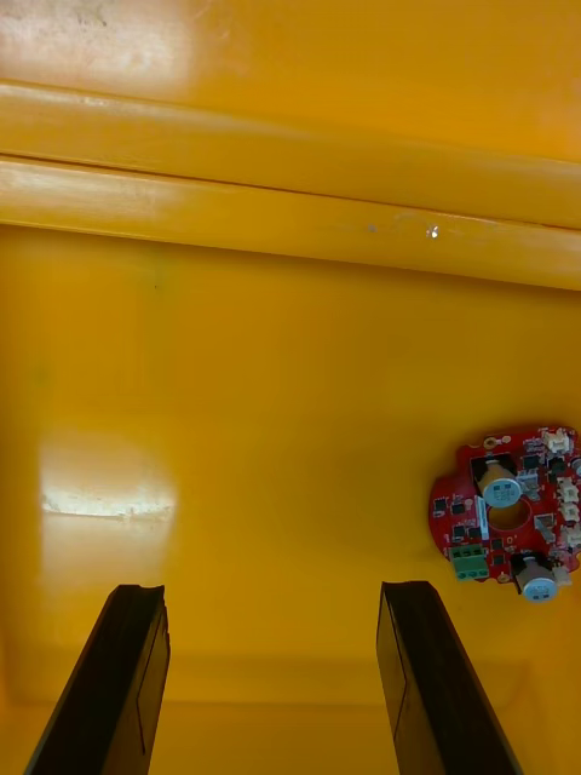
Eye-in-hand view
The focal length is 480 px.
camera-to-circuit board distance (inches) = 8.6
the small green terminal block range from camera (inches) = 9.1
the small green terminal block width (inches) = 0.6
